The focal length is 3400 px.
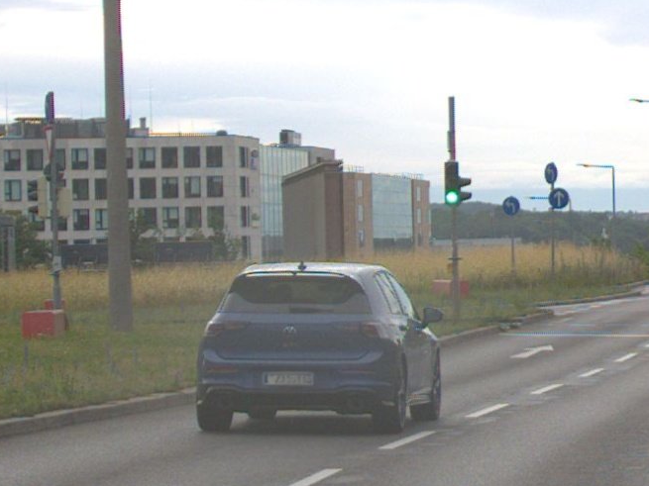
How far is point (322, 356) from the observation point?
90.5 ft

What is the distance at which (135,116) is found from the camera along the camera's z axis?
58.7 m

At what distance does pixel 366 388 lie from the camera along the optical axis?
27.6m

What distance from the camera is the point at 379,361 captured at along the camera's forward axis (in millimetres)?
27503

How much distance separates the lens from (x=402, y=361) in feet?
90.5

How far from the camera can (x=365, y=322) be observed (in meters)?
27.6

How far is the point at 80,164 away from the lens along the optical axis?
230ft

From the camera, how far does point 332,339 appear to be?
27.7 meters

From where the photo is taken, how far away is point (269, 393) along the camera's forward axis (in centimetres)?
2782
